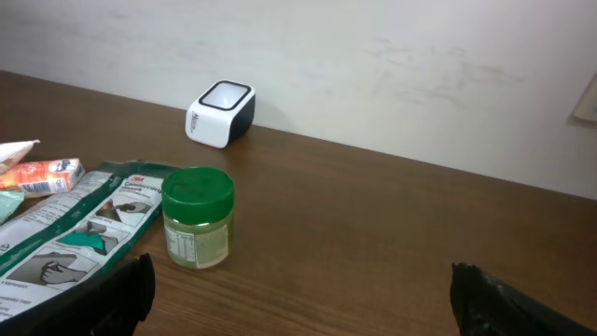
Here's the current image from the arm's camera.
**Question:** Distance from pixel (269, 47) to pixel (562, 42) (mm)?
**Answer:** approximately 470 mm

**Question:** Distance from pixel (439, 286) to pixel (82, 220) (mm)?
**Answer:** approximately 390 mm

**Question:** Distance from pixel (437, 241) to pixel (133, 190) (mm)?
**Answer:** approximately 389 mm

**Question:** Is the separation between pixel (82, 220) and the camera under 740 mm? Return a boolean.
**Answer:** true

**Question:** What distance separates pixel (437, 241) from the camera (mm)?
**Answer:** approximately 393 mm

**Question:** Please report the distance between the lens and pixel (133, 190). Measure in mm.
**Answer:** approximately 367 mm

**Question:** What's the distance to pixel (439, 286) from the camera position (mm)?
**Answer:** approximately 326 mm

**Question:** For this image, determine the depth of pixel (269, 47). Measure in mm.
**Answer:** approximately 570 mm

